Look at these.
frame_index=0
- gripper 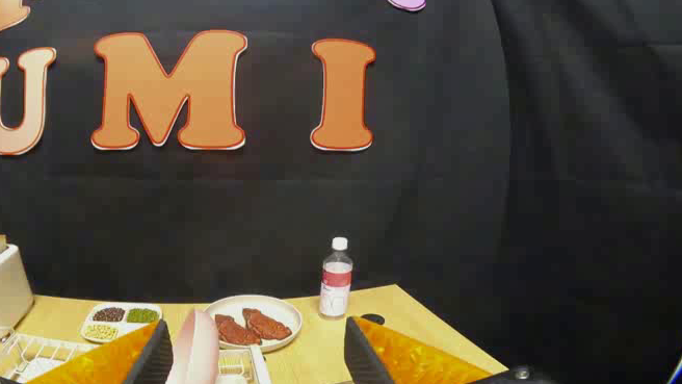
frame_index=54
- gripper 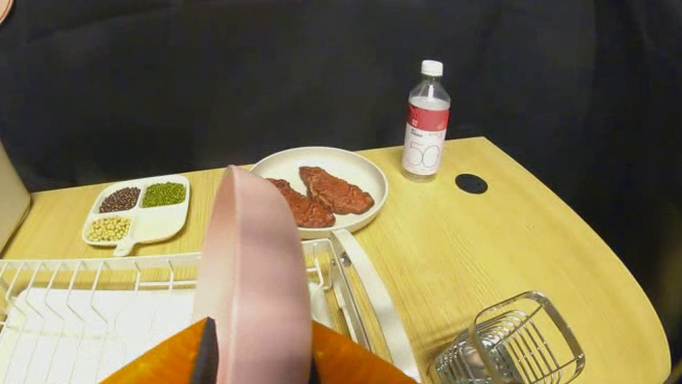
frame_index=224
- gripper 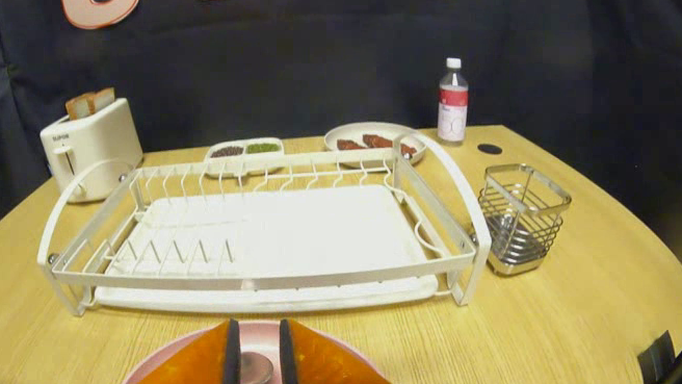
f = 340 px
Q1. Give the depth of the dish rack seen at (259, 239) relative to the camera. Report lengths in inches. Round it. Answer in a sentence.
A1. In this image, the depth of the dish rack seen at (259, 239) is roughly 15 inches.

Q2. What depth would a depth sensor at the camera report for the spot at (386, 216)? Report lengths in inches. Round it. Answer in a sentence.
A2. Seen from the camera, the spot at (386, 216) lies at a depth of 17 inches.

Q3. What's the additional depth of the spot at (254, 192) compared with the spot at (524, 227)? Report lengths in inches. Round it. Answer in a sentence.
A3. Taking the spot at (524, 227) as the reference, the spot at (254, 192) is farther away by 6 inches.

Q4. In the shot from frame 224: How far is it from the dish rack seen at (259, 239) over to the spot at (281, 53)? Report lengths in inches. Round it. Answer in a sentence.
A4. A string stretched from the dish rack seen at (259, 239) to the spot at (281, 53) would measure 20 inches.

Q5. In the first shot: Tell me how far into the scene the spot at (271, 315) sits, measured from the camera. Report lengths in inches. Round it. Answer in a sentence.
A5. Along the camera's viewing axis, the spot at (271, 315) is 24 inches out.

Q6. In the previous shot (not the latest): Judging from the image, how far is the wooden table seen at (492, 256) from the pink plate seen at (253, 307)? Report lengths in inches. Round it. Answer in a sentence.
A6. distance from the wooden table seen at (492, 256) to the pink plate seen at (253, 307) is roughly 14 inches

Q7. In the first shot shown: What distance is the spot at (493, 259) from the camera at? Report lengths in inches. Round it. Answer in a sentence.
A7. Along the camera's viewing axis, the spot at (493, 259) is 37 inches out.

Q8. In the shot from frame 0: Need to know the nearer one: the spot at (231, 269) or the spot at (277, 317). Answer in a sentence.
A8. Of the spot at (231, 269) and the spot at (277, 317), the shallower in depth is the spot at (277, 317).

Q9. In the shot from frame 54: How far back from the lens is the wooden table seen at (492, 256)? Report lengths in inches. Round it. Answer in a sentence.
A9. The camera is separated from the wooden table seen at (492, 256) by 15 inches.

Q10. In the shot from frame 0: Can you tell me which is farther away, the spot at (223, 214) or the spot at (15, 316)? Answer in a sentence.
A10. Between the spot at (223, 214) and the spot at (15, 316), the more distant from the lens is the spot at (223, 214).

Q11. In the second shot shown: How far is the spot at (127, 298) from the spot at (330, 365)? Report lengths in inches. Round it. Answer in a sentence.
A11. Measured in 3D, the distance from the spot at (127, 298) to the spot at (330, 365) is 11 inches.

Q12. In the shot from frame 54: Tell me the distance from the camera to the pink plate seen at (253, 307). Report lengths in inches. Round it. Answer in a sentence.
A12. The distance from the camera to the pink plate seen at (253, 307) is 4 inches.

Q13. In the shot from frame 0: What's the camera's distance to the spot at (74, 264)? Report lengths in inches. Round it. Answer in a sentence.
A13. The estimated depth of the spot at (74, 264) from the camera is 24 inches.

